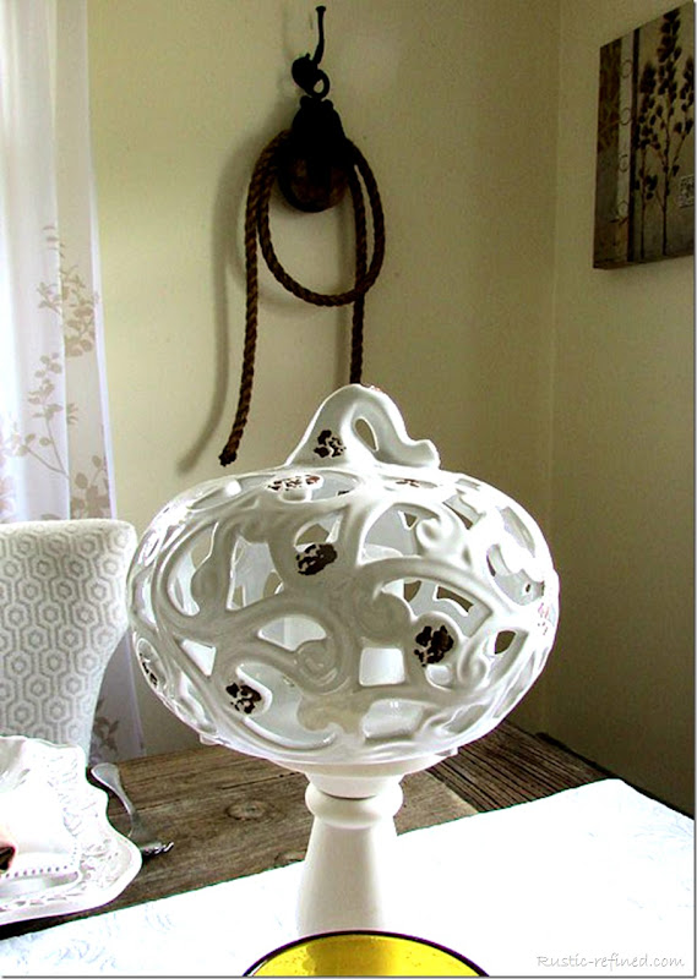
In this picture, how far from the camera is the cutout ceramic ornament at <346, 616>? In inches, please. Roughly 31.1in.
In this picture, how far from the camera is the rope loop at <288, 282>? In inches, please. Roughly 80.8in.
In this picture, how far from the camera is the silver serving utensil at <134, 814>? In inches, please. Roughly 45.5in.
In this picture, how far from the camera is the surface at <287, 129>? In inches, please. Roughly 82.1in.
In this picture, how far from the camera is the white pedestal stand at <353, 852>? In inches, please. Roughly 34.1in.
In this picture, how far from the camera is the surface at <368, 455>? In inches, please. Roughly 35.6in.
